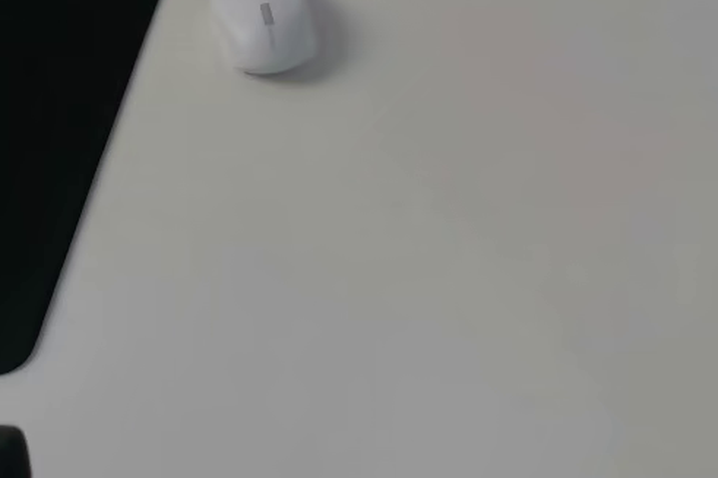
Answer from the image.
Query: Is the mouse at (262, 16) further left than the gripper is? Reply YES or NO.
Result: YES
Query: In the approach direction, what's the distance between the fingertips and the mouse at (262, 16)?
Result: Moving straight along its axis, the tool tip reaches the level of the mouse at (262, 16) after 43.5 cm.
